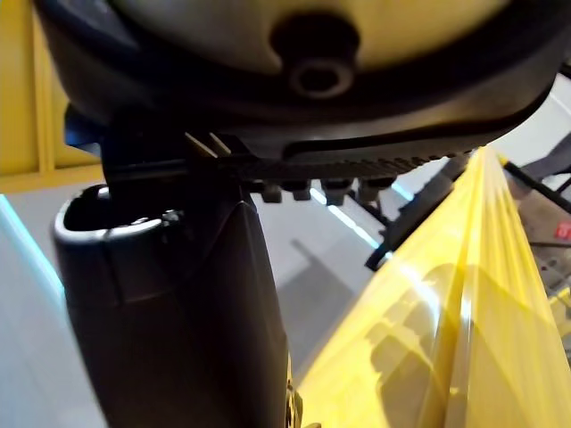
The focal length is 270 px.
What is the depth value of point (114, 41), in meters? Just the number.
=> 0.044
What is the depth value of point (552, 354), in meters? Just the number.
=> 0.107
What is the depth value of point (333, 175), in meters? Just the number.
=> 0.072
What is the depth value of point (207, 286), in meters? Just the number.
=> 0.047
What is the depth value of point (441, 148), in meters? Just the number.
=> 0.062
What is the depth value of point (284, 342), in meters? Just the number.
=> 0.069
